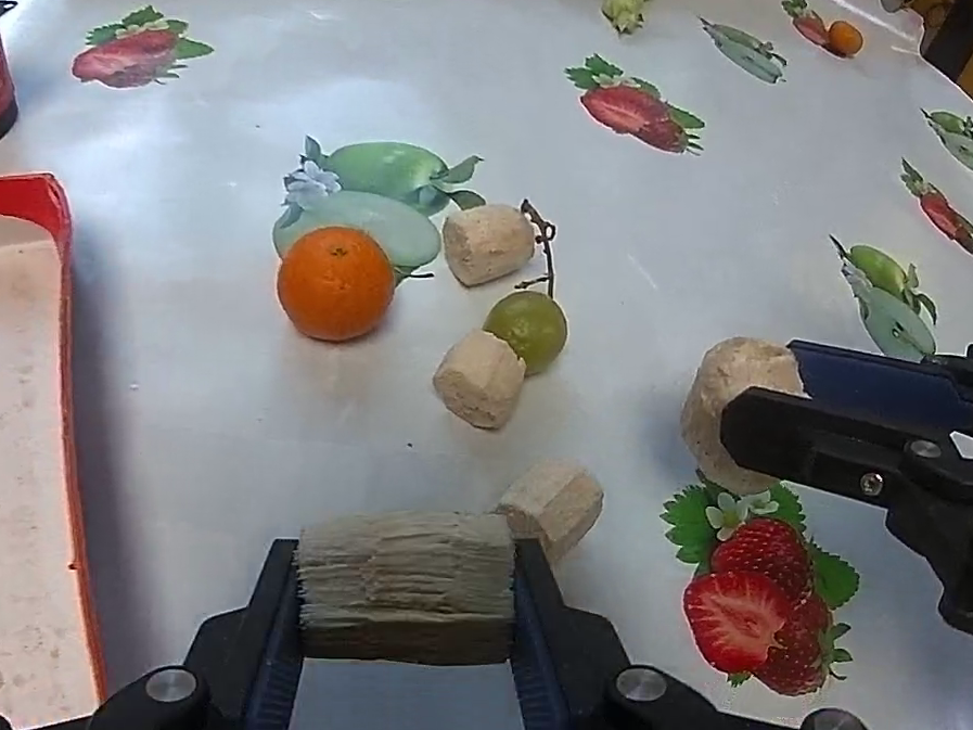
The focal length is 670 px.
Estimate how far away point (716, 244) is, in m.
0.27
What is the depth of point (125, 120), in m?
0.27
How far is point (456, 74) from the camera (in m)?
0.32
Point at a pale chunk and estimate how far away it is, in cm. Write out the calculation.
Location: (404, 586)
Opposite edges: (302, 588), (510, 588)
Span in pixels = 510 - 302 = 208 px
Real span ≈ 3.6 cm
Distance from the camera = focal length * real span / span in pixels = 670 * 3.6 / 208 = 11.6 cm
